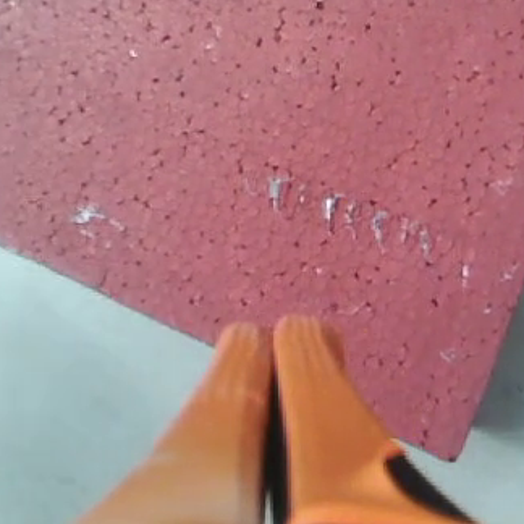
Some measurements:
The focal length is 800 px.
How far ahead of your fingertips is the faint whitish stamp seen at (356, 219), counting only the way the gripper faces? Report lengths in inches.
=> 3.0 inches.
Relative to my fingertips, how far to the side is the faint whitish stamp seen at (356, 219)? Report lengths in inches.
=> 0.8 inches to the right.
